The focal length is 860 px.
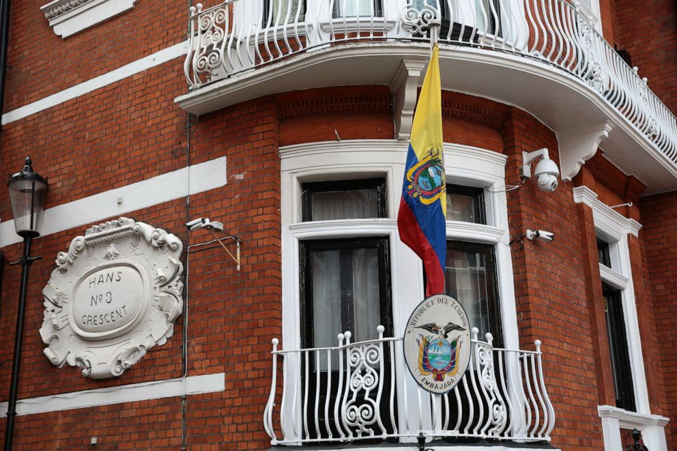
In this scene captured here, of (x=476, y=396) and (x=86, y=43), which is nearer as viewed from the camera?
(x=476, y=396)

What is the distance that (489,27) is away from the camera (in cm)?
912

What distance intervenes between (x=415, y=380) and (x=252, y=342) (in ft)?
6.25

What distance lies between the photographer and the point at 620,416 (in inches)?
363

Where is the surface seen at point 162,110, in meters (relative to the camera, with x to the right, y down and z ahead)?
(-1.91, -1.25, 9.39)

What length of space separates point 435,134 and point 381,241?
134cm

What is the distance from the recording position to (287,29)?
337 inches

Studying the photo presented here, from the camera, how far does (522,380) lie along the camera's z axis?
8.27 meters

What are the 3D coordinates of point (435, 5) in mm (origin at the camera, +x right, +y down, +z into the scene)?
(961, -2172, 8523)

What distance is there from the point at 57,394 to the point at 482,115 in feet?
17.6

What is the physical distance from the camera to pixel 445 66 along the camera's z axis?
8289mm

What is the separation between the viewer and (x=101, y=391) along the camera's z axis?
8.86 m

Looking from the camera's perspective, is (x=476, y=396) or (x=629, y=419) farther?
(x=629, y=419)

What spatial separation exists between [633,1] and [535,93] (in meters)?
4.55

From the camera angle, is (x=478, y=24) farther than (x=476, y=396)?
Yes

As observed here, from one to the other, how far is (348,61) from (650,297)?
5.62 meters

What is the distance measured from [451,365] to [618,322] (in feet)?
15.4

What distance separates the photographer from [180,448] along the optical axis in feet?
26.7

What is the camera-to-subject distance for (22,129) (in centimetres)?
1073

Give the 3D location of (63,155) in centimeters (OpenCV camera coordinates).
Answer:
(-324, -83, 1015)

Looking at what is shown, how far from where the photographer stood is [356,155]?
332 inches
